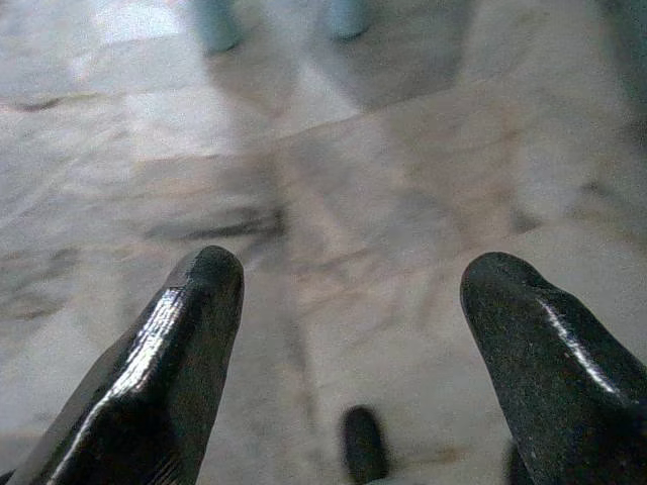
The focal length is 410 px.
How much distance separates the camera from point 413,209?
806mm

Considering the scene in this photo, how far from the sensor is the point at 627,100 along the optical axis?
33.39 inches

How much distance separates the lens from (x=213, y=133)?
83.2 centimetres

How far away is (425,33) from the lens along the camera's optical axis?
88.2 centimetres

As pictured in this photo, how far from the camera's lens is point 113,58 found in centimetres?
87.4

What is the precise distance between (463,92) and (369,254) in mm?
397

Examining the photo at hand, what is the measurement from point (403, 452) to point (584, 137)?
70.5cm

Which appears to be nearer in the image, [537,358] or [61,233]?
[537,358]

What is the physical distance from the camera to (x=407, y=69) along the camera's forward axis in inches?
33.94

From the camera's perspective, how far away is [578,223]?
82.0cm

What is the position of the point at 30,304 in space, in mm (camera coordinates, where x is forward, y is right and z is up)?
(789, -579, -128)

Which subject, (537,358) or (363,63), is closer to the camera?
(537,358)

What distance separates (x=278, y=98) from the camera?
33.35 inches

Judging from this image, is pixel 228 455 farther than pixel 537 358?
Yes

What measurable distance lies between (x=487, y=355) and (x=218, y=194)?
2.528 ft

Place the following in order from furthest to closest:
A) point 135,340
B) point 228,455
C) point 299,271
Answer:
point 299,271
point 228,455
point 135,340

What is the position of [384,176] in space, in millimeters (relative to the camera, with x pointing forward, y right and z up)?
(817, 110, 124)

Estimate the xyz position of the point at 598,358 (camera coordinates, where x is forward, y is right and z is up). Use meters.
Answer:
(0.062, 0.041, -0.018)

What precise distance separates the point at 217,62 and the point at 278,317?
0.553m

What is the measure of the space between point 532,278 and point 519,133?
85.7 cm

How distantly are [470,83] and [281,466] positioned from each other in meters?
0.808

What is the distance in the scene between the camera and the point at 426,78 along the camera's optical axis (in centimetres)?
85.8

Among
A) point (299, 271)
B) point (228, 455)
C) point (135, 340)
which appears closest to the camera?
point (135, 340)
